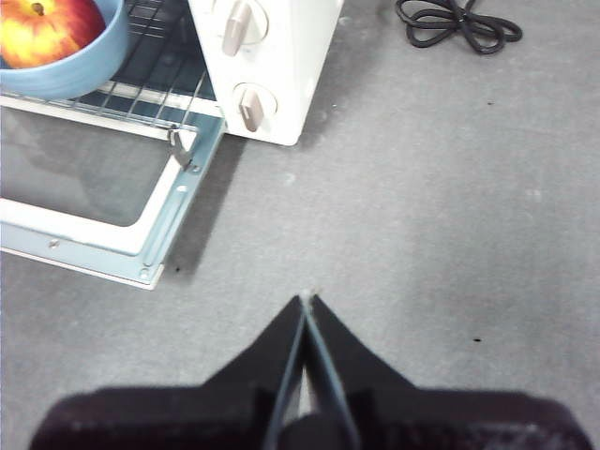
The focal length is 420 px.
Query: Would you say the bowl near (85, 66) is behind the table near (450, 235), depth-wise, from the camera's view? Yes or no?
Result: No.
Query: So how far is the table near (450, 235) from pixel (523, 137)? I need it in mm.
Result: About 137 mm.
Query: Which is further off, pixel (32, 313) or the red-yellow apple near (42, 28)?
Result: Pixel (32, 313).
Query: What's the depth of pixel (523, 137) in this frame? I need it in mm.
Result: About 416 mm.
